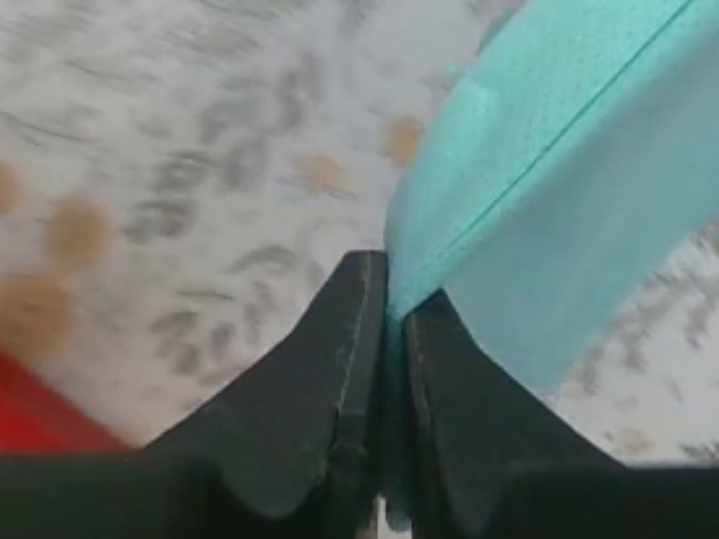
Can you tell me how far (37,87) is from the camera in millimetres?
424

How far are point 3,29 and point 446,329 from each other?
1.197 ft

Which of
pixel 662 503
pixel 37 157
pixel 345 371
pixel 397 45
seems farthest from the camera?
pixel 37 157

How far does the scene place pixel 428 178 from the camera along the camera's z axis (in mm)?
135

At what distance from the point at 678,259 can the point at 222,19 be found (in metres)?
0.20

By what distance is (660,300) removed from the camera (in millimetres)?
397

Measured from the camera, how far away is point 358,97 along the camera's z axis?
0.41 metres

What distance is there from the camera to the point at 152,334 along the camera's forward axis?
1.407 ft

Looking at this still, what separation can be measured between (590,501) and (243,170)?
15.30 inches

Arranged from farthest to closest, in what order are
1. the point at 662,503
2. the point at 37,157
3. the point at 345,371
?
the point at 37,157, the point at 345,371, the point at 662,503

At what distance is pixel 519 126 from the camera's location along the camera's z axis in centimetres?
13.0

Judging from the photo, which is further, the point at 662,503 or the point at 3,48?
the point at 3,48

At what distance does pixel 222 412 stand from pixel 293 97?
0.33m

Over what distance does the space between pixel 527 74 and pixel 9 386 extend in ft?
1.01

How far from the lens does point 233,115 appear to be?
1.356 feet

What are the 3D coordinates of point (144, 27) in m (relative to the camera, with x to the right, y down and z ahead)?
(-0.088, -0.100, 0.414)

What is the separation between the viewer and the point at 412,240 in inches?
5.19

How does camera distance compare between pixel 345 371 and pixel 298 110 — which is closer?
pixel 345 371

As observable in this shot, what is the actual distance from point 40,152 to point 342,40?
0.14 meters

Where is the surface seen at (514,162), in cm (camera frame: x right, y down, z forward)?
(2.0, -1.4, 12.8)

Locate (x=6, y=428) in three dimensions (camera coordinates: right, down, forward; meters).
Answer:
(-0.121, 0.054, 0.364)

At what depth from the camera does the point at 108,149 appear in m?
0.42
